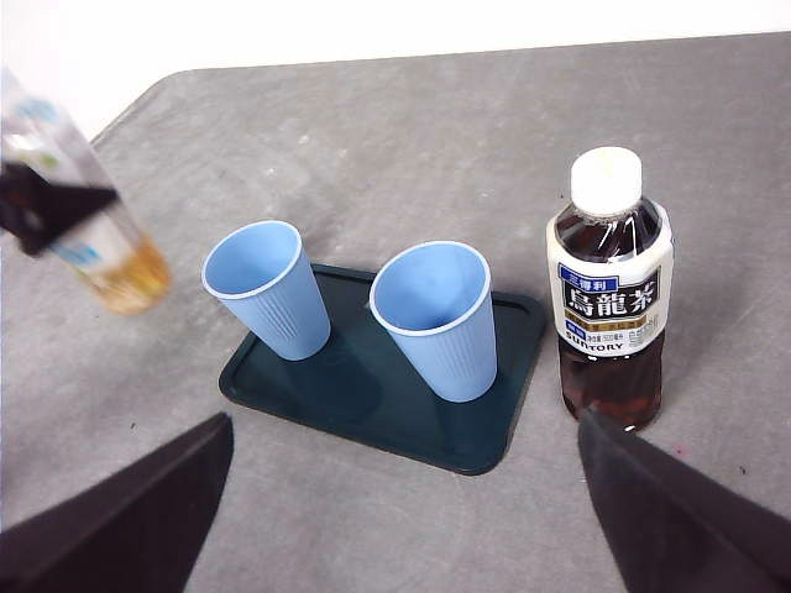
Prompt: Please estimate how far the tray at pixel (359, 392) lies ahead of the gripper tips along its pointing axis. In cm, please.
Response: That'd be 29.3cm.

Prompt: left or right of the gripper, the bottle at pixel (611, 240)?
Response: The bottle at pixel (611, 240)? right.

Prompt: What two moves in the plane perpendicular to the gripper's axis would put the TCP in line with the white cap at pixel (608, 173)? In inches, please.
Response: Move the gripper 3.6in to the right and 1.3in up.

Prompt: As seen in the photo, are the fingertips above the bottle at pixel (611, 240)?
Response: No.

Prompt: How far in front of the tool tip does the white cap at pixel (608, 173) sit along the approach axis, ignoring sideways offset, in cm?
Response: 15.0cm ahead.

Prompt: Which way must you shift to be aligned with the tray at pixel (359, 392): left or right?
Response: Easy: left.

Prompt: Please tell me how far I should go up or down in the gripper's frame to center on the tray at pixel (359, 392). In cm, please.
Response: In the tool frame, the vertical correction needed to align with the tray at pixel (359, 392) is 16.8cm down.

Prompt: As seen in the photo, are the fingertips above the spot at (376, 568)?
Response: Yes.

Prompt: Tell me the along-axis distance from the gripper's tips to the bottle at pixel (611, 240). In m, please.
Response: That'd be 0.147m.

